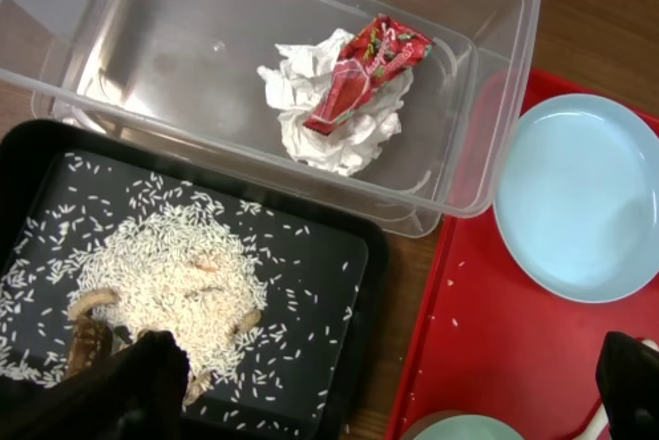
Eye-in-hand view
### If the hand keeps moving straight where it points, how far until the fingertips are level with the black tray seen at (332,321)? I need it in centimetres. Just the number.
19.1

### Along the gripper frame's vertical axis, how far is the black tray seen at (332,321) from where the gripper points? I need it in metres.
down 0.160

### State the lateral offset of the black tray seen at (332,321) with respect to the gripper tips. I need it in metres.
left 0.047

